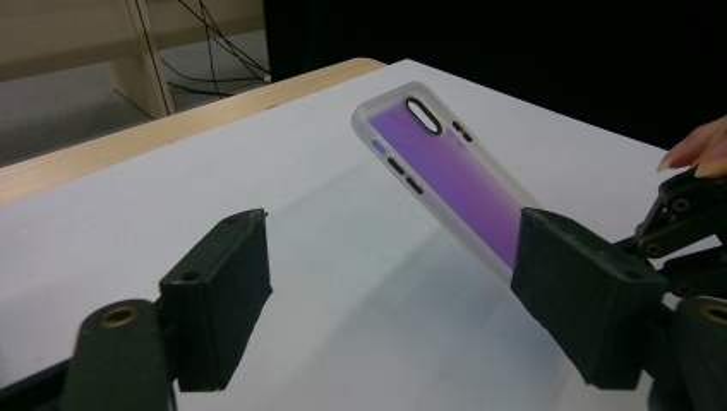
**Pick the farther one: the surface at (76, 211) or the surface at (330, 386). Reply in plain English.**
Comparing the surface at (330, 386) and the surface at (76, 211), the more distant object is the surface at (76, 211).

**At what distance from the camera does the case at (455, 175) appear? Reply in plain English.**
The range from the camera to the case at (455, 175) is 20.6 cm.

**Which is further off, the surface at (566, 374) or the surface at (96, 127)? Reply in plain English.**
Of the pair the surface at (566, 374) and the surface at (96, 127), the one farther out is the surface at (96, 127).

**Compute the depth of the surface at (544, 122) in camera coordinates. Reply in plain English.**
From the lens, the surface at (544, 122) is about 46.2 cm away.

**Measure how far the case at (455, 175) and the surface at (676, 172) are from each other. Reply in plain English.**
The distance from the case at (455, 175) to the surface at (676, 172) is 33.5 cm.

